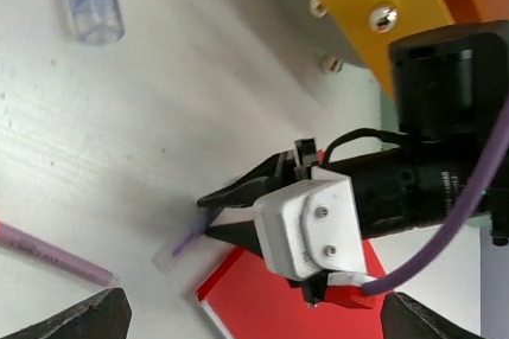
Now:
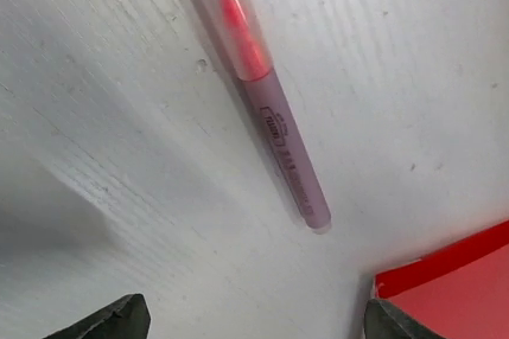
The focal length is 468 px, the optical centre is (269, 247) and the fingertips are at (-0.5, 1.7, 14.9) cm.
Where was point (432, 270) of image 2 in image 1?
[229, 263]
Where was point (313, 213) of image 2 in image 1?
[97, 277]
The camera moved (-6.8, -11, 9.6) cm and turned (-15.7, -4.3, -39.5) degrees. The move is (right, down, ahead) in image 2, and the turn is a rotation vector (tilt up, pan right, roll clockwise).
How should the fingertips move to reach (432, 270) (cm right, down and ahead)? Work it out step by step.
Match in image 1: (229, 263)
Lens distortion: small
Corrected for the turn = (229, 263) rotated by (15.7, 4.3, 39.5) degrees = (304, 124)
Parallax in y = 124 − 270 = -146 px
Pixels from centre = 124 − 247 = -123 px
Depth = (focal length × move down − pixels from centre × move ahead) ÷ parallax = (468 × (-11) − (-123) × 9.6) ÷ (-146) = (-5148 − (-1180.8)) ÷ (-146) = -3967.2 ÷ (-146) = 27.2 cm
Right of the camera = (x − centre x) × depth ÷ focal length = (432 − 269) × 27.2 ÷ 468 = 9.5 cm
Down from the camera = (y − centre y) × depth ÷ focal length = (270 − 247) × 27.2 ÷ 468 = 1.3 cm
From the fingertips = (right, down, depth) − fingertips = (9.5, 1.3, 27.2) − (-0.5, 1.7, 14.9) = (10.0, -0.4, 12.3) cm
Between the fingers? no
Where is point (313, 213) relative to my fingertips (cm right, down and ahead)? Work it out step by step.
Match in image 1: (97, 277)
Lens distortion: small
Corrected for the turn = (97, 277) rotated by (15.7, 4.3, 39.5) degrees = (190, 49)
Parallax in y = 49 − 213 = -164 px
Pixels from centre = 49 − 247 = -198 px
Depth = (focal length × move down − pixels from centre × move ahead) ÷ parallax = (468 × (-11) − (-198) × 9.6) ÷ (-164) = (-5148 − (-1900.8)) ÷ (-164) = -3247.2 ÷ (-164) = 19.8 cm
Right of the camera = (x − centre x) × depth ÷ focal length = (313 − 269) × 19.8 ÷ 468 = 1.9 cm
Down from the camera = (y − centre y) × depth ÷ focal length = (213 − 247) × 19.8 ÷ 468 = -1.4 cm
From the fingertips = (right, down, depth) − fingertips = (1.9, -1.4, 19.8) − (-0.5, 1.7, 14.9) = (2.4, -3.1, 4.9) cm
Between the fingers? no
